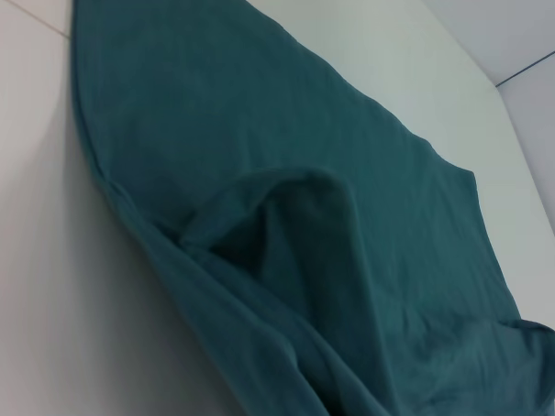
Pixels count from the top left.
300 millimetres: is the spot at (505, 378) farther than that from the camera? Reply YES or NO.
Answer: YES
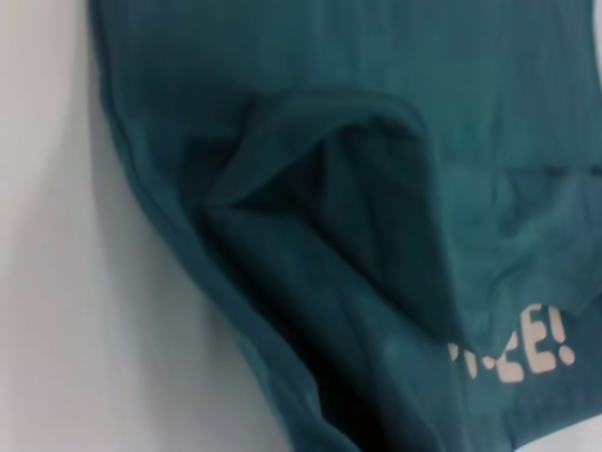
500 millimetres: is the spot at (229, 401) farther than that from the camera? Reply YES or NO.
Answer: NO
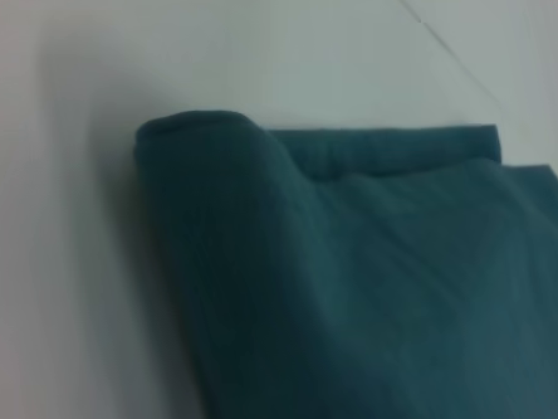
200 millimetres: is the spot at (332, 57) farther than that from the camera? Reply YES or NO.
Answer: YES
